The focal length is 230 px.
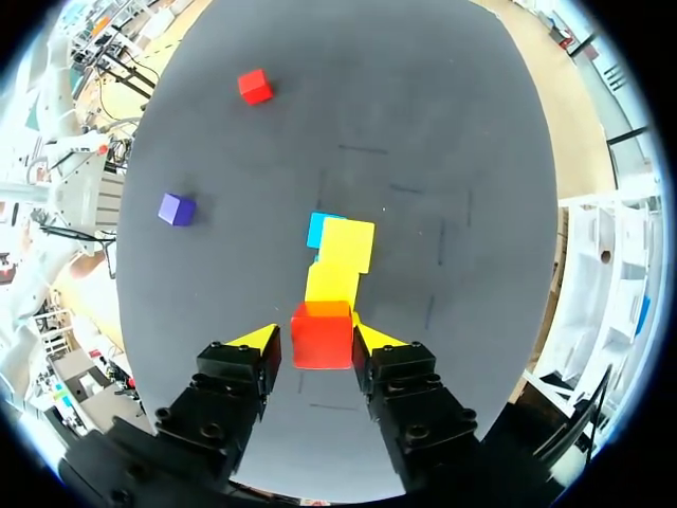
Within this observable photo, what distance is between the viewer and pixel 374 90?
8.12 inches

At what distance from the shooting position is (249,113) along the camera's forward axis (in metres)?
0.222

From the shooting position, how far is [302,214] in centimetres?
22.1

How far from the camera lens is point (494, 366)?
203mm

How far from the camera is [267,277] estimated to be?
22.7 cm

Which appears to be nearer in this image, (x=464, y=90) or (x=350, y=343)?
(x=350, y=343)

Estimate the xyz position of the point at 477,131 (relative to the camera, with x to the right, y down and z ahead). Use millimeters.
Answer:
(184, -137, 195)

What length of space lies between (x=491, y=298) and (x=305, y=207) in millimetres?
236

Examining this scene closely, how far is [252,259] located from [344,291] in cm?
13.1

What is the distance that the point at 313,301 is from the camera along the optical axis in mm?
132

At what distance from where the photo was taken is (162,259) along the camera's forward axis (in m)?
0.242

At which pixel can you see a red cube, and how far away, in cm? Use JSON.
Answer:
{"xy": [322, 342], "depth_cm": 9.4}

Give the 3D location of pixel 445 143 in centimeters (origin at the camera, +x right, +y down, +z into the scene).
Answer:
(13.4, -11.3, 20.1)

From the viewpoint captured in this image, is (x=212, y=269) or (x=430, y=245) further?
(x=212, y=269)

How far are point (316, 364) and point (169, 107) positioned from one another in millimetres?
385

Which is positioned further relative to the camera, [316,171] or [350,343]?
[316,171]

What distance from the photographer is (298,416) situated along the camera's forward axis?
233 mm

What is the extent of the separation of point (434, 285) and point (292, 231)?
156 mm
